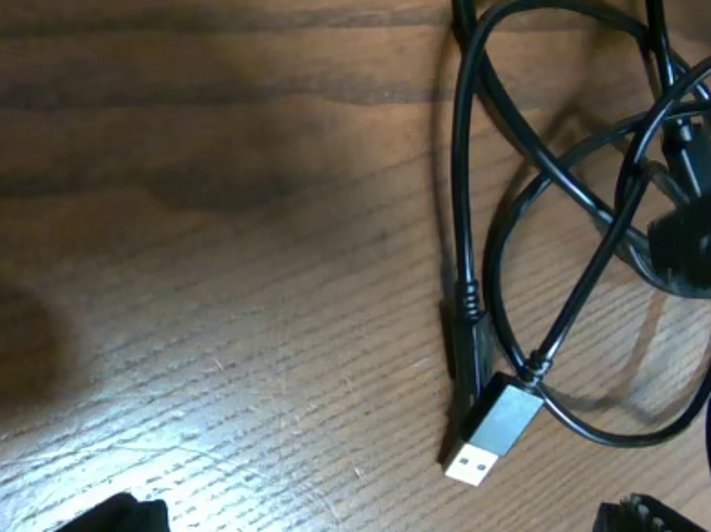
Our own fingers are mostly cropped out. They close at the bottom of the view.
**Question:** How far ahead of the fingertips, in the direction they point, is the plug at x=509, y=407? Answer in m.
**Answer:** 0.067 m

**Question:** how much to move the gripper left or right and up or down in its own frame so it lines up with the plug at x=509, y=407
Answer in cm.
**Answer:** right 3.5 cm / down 2.2 cm

